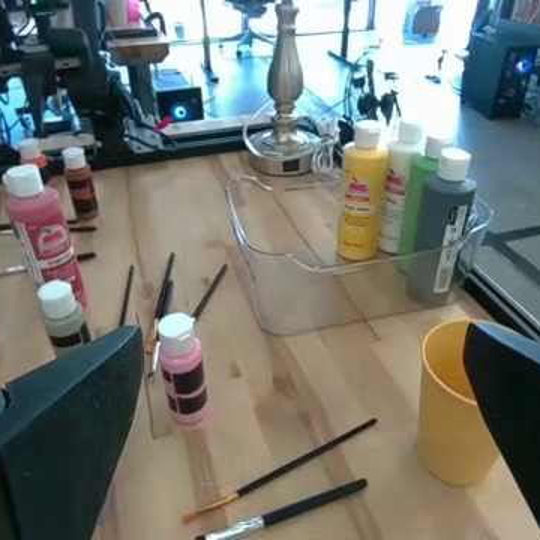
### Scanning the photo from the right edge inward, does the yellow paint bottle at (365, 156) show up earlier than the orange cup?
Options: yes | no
no

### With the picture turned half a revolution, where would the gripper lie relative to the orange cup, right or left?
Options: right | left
right

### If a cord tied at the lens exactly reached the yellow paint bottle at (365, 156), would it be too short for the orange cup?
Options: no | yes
no

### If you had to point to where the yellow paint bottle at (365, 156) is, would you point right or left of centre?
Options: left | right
right

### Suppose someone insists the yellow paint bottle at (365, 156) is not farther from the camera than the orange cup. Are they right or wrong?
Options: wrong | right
wrong

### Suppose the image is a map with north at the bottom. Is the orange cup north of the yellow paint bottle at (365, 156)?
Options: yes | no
yes

